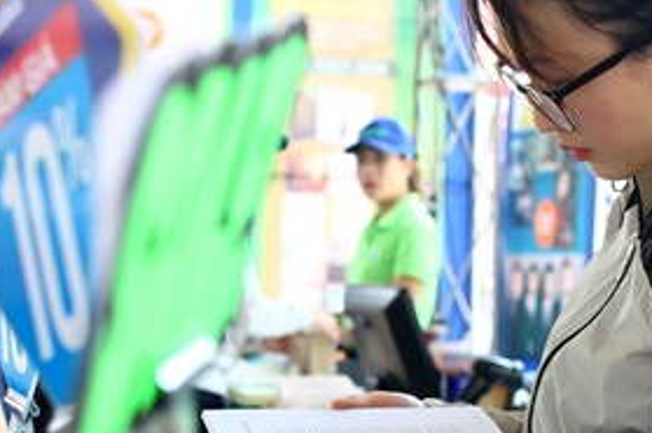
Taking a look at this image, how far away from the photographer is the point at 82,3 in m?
0.56

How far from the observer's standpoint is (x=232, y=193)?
50 centimetres

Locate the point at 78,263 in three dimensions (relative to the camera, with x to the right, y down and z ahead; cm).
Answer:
(-10, 2, 54)

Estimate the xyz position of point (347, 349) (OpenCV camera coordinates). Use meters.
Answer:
(0.08, 0.52, 5.07)

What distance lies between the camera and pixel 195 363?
494 millimetres

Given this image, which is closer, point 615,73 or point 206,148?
point 206,148

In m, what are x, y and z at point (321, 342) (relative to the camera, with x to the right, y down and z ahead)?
(-0.02, 0.43, 4.41)

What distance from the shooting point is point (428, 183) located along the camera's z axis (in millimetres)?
6562

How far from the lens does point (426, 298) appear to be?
15.2 ft

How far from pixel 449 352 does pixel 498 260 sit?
184 centimetres

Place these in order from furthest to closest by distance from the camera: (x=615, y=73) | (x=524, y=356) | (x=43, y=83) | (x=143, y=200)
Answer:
(x=524, y=356)
(x=615, y=73)
(x=43, y=83)
(x=143, y=200)

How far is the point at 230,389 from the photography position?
3.61 metres

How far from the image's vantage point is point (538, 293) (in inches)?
242

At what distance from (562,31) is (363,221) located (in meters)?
5.30

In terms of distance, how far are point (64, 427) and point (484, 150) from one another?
245 inches

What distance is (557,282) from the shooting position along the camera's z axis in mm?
5970

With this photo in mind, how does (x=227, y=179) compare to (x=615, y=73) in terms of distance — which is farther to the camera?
(x=615, y=73)

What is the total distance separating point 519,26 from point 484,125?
551cm

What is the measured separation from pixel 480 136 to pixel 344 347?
192cm

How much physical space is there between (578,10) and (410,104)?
5.51 m

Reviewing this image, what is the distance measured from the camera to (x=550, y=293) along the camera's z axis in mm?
6037

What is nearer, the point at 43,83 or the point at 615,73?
the point at 43,83

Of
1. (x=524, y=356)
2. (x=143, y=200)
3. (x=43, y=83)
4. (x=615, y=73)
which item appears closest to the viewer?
(x=143, y=200)
